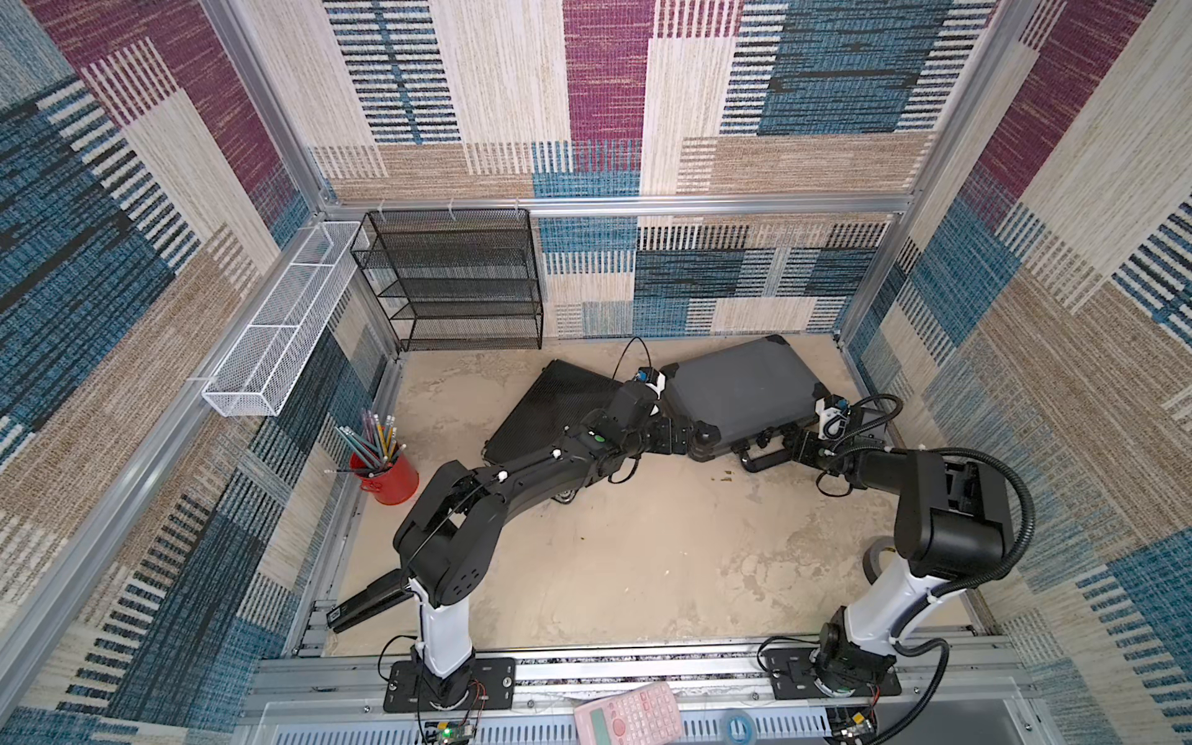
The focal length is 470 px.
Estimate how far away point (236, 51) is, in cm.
72.8
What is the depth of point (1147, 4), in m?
0.557
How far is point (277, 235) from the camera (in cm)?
83.5
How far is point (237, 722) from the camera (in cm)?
72.2
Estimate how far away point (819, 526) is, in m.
0.914
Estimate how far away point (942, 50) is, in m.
0.770
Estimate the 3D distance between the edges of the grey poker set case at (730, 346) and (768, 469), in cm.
28.4
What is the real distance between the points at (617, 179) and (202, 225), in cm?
67.8
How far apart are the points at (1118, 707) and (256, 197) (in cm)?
147.2
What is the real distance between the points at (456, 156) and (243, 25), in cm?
34.5
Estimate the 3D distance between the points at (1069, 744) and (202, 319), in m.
1.410
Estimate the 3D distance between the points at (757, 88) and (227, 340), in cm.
93.8
